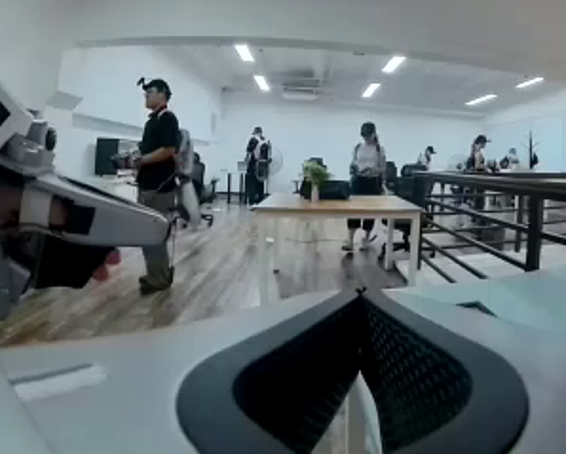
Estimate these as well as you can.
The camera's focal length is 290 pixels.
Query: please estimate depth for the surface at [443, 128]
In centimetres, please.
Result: Around 445.9cm.
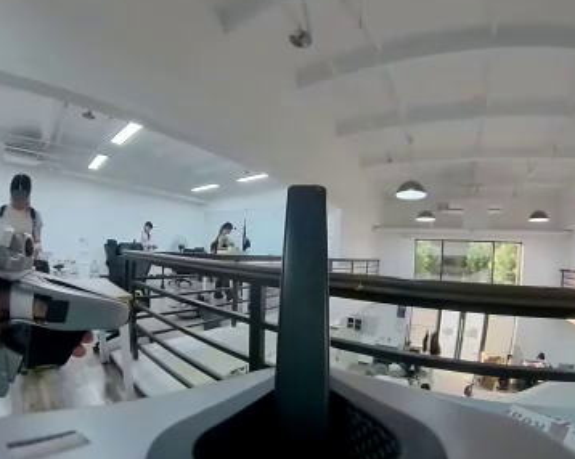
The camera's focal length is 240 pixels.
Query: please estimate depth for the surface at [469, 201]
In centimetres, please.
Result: Around 464.5cm.
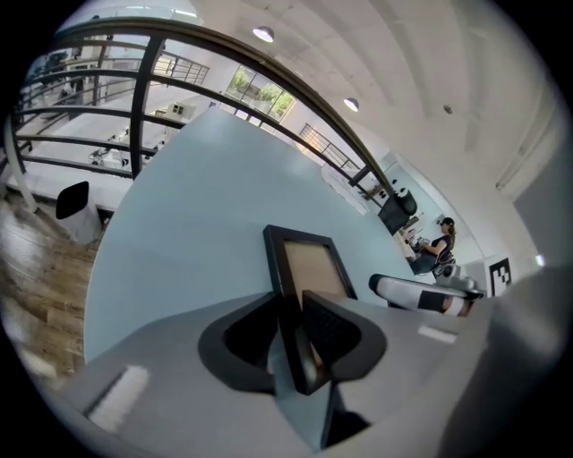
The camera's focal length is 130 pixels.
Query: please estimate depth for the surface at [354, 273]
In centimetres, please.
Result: Around 20.5cm.
